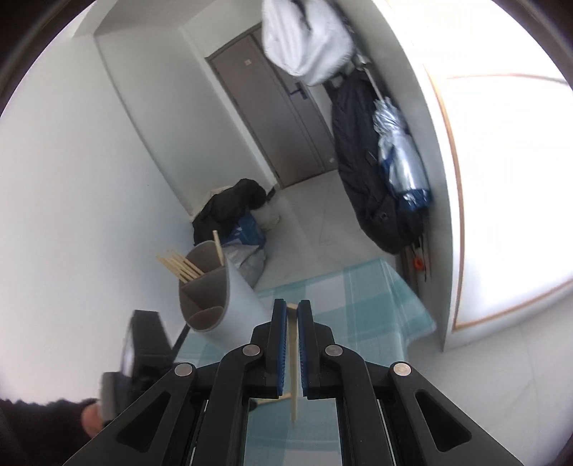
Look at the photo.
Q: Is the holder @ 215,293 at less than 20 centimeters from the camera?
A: nope
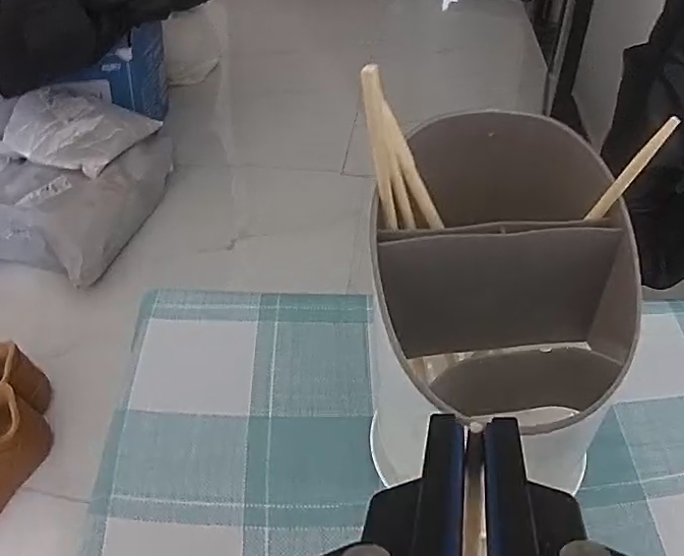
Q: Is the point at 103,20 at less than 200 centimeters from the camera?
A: yep
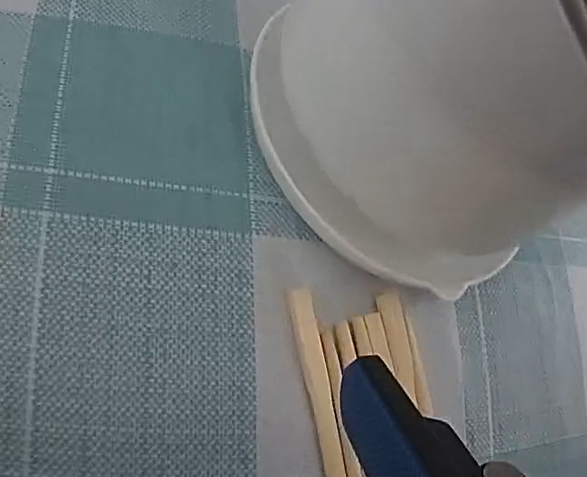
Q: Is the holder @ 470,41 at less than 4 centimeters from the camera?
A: nope
